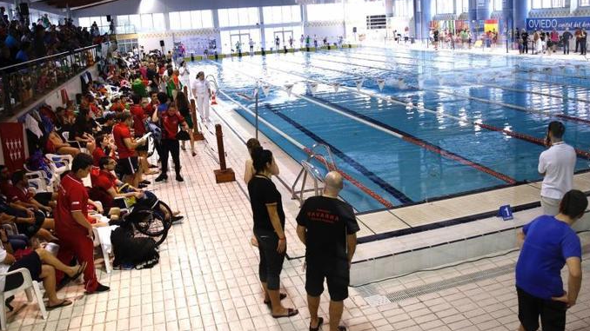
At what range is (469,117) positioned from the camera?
13110mm

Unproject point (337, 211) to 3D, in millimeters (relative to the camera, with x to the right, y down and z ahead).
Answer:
(278, 304, 3833)

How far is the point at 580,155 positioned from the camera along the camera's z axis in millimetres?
9148

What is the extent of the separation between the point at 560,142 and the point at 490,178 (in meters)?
3.28

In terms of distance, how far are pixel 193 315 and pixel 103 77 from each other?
63.8ft

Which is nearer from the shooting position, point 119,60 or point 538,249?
point 538,249

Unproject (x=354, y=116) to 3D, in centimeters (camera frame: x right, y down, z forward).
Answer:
(147, -119, 1434)

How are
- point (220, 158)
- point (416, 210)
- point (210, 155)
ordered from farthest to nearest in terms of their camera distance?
point (210, 155), point (220, 158), point (416, 210)

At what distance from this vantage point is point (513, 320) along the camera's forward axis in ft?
14.2

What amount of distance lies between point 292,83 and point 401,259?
1618cm

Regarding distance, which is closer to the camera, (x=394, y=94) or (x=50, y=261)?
(x=50, y=261)

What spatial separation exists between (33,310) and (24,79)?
6.56 metres

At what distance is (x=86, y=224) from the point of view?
5180mm

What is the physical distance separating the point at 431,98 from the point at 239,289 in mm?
12183

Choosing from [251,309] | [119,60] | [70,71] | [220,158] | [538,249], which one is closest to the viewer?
[538,249]

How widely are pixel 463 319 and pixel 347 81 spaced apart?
18233 millimetres

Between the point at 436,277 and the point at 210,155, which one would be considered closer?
the point at 436,277

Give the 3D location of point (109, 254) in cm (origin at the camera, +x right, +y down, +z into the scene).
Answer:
(-187, 90, 597)

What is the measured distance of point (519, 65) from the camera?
22.9 meters

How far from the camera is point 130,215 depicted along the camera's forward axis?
627cm

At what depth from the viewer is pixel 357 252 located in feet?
17.8

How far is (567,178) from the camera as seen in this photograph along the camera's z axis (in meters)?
5.01

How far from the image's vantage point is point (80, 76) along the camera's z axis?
16.9 m
